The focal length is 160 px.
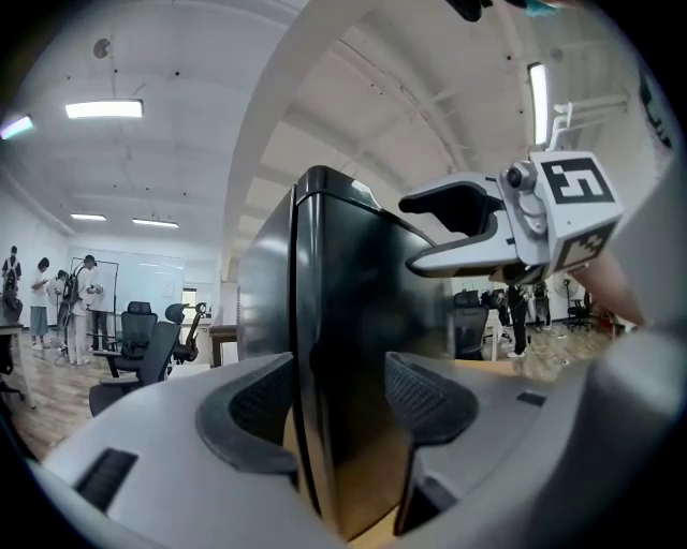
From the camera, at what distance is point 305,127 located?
186.3cm

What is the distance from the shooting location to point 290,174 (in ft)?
9.94

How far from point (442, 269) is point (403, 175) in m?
3.86

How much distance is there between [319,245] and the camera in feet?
0.34

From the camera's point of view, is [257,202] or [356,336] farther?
[257,202]

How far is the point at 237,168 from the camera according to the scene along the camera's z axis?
1.04m

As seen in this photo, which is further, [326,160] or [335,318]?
[326,160]

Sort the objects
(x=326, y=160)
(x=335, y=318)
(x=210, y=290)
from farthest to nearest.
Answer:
1. (x=210, y=290)
2. (x=326, y=160)
3. (x=335, y=318)

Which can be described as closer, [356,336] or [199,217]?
[356,336]

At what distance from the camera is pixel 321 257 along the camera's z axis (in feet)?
0.34

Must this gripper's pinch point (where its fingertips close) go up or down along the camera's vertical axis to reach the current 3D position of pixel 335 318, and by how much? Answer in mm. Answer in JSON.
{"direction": "up", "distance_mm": 26}

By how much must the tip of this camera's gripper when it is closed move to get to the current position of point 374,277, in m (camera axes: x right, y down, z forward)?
(0.015, -0.052, 0.010)

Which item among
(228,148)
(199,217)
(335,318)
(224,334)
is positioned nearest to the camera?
(335,318)

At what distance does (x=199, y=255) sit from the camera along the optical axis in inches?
164.52

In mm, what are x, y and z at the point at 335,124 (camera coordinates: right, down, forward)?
(-123, -2332, 1964)

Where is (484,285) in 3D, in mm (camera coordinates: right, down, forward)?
(4953, 345, 4649)

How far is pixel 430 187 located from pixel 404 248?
96 mm

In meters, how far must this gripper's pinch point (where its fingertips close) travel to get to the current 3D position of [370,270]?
0.06

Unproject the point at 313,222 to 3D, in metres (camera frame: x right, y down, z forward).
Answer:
(-0.020, -0.036, 0.105)

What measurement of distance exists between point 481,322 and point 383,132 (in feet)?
9.64

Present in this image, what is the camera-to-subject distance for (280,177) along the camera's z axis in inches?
120.31

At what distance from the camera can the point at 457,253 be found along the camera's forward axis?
0.12 meters

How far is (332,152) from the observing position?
8.262ft

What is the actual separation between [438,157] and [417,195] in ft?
11.44

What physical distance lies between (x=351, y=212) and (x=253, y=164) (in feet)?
4.70

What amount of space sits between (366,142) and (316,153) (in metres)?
0.93

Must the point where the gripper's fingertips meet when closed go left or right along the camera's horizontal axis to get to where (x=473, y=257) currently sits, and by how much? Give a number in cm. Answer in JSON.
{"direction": "right", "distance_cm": 9.7}
